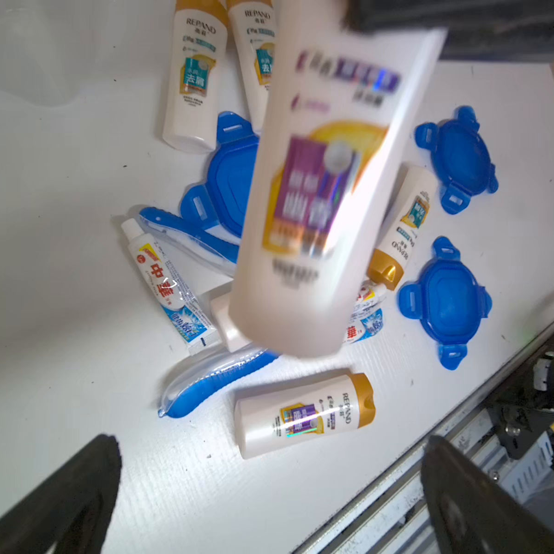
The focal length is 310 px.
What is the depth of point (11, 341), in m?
0.199
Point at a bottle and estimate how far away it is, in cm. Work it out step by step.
Location: (196, 97)
Opposite edges: (170, 72), (218, 77)
Size in pixels = sqrt((218 - 170)^2 + (77 - 72)^2) = 48 px
True size ≈ 3.7 cm
Distance from the camera = focal length * true size / size in pixels = 310 * 3.7 / 48 = 23.9 cm
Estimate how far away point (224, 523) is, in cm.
23.3
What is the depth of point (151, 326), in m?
0.229
